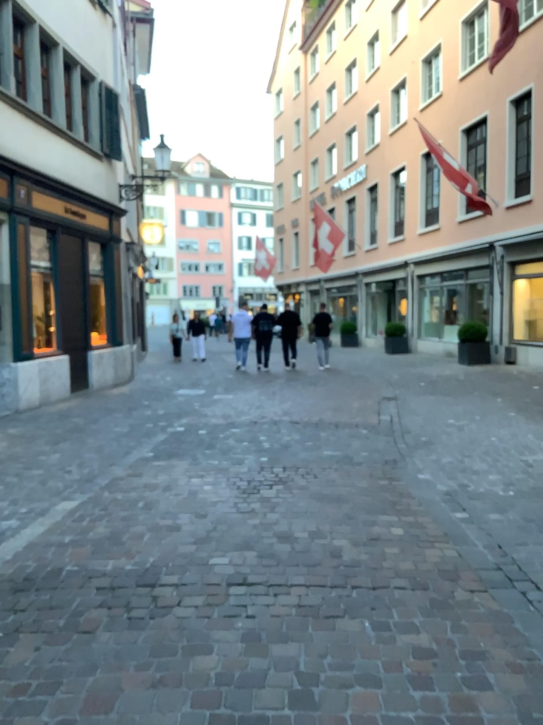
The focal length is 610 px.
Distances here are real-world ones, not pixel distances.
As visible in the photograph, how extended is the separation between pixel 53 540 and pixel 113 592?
0.91 m

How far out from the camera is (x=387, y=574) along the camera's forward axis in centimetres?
311

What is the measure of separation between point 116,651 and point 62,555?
1.18 metres

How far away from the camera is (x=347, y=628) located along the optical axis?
101 inches

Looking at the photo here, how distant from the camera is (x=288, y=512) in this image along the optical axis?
406 cm

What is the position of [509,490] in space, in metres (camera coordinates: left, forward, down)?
(-1.78, 4.54, 1.01)

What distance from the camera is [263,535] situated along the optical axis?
3.64 m

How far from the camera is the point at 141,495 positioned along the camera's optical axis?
4.46m

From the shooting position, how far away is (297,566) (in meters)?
3.19

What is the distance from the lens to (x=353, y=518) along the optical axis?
3961 mm

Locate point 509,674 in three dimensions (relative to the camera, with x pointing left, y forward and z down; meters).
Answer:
(-0.89, 2.27, 1.19)

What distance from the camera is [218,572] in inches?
123

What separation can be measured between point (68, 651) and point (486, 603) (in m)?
1.86

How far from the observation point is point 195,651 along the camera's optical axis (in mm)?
2377

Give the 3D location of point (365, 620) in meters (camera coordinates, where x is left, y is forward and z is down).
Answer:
(-0.41, 2.63, 1.15)
